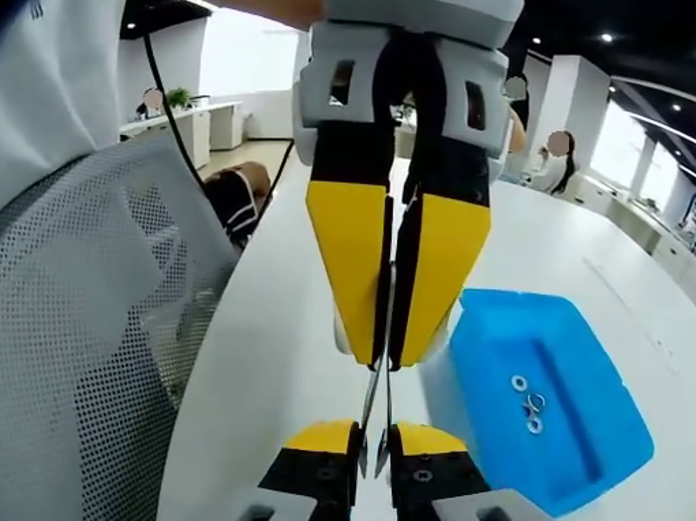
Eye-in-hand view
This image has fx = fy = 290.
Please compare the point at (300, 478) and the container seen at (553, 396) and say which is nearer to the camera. point at (300, 478)
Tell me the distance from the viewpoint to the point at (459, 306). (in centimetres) 26.5
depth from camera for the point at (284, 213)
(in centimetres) 39.5
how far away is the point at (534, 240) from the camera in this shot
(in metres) 0.437
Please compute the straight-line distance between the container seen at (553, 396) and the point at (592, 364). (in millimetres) 44
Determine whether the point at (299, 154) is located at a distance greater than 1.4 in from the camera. yes
